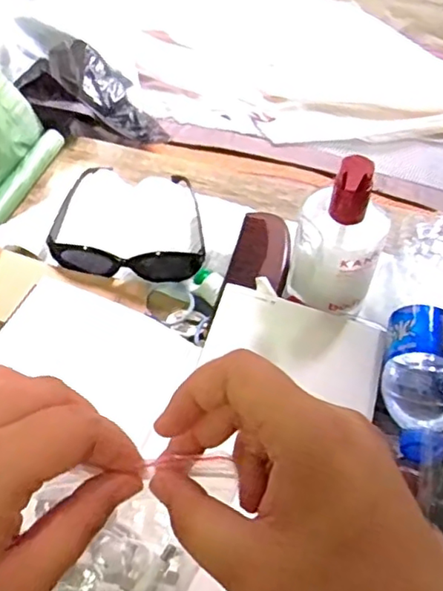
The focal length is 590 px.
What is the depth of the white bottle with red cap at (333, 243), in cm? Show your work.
Edge pixels: (367, 157), (313, 308)
Actual size ≈ 12.9 cm
Apparent size = √((367 − 313)² + (308 − 157)²) = 160 px
Depth = focal length × actual size ÷ apparent size = 590 × 12.9 ÷ 160 = 47.6 cm
